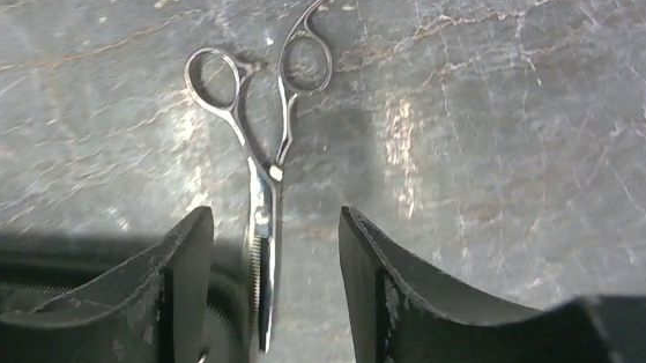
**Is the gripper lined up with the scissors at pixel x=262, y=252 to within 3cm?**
No

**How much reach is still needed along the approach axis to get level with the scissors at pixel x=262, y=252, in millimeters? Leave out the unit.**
21

